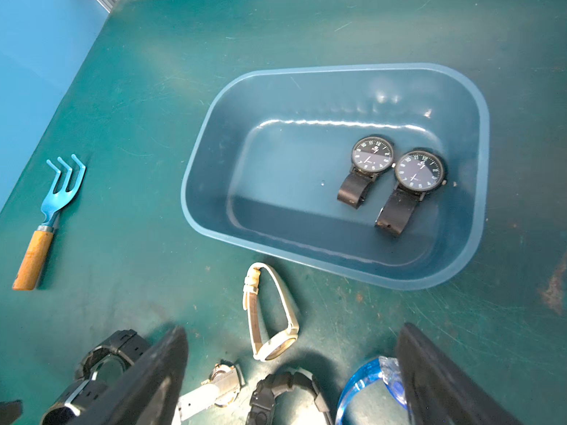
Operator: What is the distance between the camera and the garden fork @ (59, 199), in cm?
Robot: 40.1 centimeters
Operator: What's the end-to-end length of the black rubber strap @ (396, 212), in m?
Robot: 0.039 meters
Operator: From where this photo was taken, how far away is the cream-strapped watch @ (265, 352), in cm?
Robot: 20.2 centimeters
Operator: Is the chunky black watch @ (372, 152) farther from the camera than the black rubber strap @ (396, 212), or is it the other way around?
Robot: the chunky black watch
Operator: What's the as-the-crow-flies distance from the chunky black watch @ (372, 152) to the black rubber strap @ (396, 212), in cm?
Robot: 6.5 centimeters
